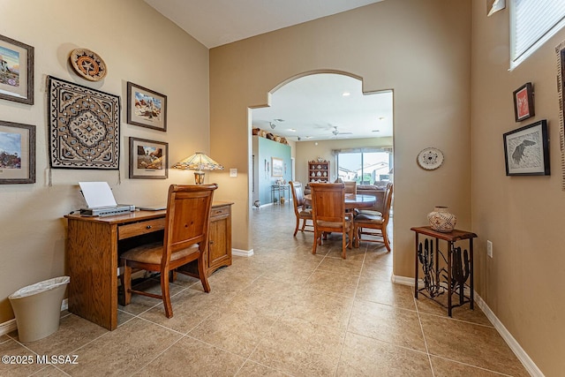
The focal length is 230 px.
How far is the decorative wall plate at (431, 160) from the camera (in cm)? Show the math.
Edge pixels: (416, 159), (444, 159)
Physical span ~ 26.7 cm
Span in pixels = 444 - 416 = 28 px
Distance = focal length * physical span / span in pixels = 230 * 26.7 / 28 = 219.3 cm
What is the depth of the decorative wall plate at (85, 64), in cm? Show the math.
Edge pixels: (69, 53), (106, 75)
Physical span ~ 37.3 cm
Span in pixels = sqrt((106 - 69)**2 + (75 - 53)**2) = 43 px
Distance = focal length * physical span / span in pixels = 230 * 37.3 / 43 = 199.5 cm
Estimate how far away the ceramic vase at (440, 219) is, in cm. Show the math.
Edge pixels: (427, 218), (456, 218)
Physical span ~ 24.3 cm
Span in pixels = 456 - 427 = 29 px
Distance = focal length * physical span / span in pixels = 230 * 24.3 / 29 = 192.7 cm
